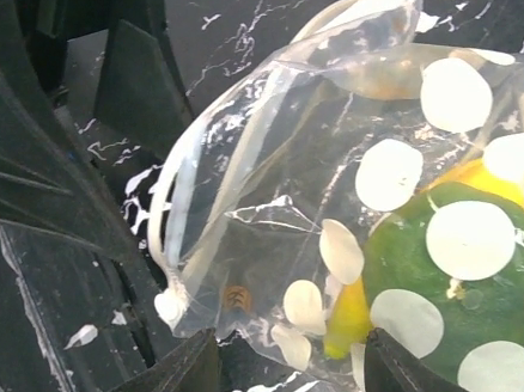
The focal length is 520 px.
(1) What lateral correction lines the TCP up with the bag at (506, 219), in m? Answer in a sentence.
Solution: Taken left-right from the claw, the bag at (506, 219) is located 0.075 m right.
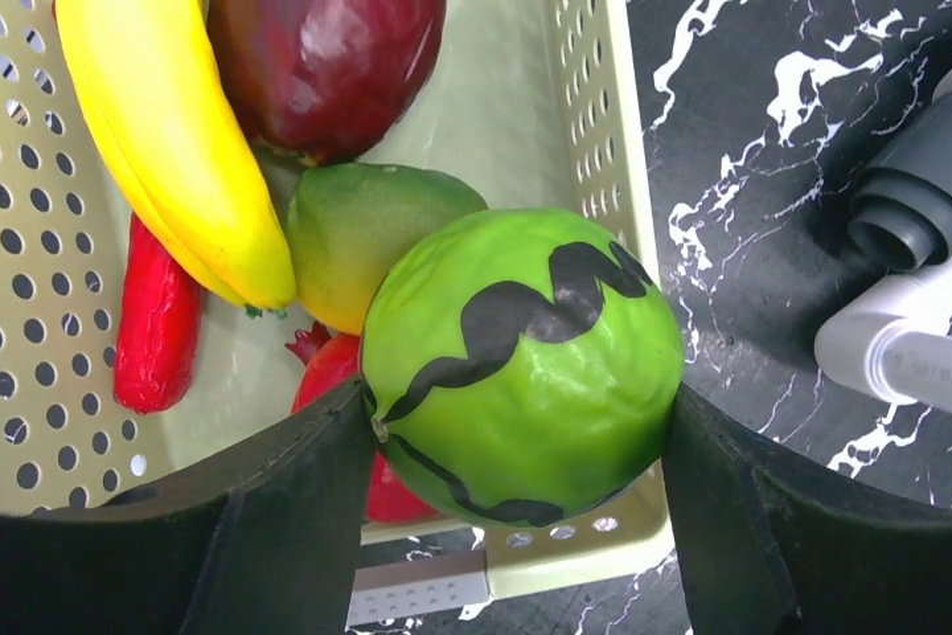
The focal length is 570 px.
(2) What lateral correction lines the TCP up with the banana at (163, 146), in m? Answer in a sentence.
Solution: Taken left-right from the claw, the banana at (163, 146) is located 0.099 m left.
